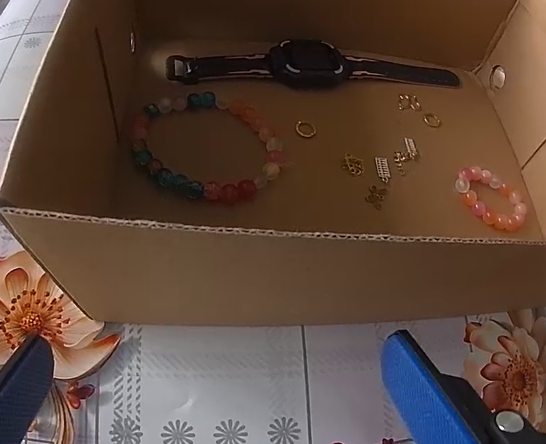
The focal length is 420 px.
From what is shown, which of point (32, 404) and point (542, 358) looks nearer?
point (32, 404)

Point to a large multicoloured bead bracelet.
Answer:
(209,146)

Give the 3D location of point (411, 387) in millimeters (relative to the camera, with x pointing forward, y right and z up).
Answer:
(93, 35, -41)

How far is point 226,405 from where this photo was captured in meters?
0.177

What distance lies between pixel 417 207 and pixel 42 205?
207 mm

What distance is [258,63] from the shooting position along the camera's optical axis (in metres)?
0.272

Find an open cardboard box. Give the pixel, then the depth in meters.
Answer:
[284, 274], 0.124 meters

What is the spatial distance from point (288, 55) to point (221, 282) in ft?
0.640

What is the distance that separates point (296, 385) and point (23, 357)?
135mm

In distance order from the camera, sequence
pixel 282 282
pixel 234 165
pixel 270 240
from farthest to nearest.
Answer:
pixel 234 165
pixel 282 282
pixel 270 240

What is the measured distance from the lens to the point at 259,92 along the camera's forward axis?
0.266 meters

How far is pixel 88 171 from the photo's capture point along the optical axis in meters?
0.163

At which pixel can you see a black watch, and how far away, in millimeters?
[307, 65], 267 millimeters

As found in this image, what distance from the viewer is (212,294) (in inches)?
5.61

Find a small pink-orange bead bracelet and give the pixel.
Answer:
[493,198]

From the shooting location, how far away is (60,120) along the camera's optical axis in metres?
0.125

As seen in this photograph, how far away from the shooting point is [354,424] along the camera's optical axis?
182 mm

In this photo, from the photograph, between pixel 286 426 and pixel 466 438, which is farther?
pixel 286 426

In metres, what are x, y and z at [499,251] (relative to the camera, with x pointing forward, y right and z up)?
(0.115, 0.071, -0.009)

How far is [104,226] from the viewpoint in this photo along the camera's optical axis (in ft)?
0.307

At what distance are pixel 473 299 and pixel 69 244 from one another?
170mm
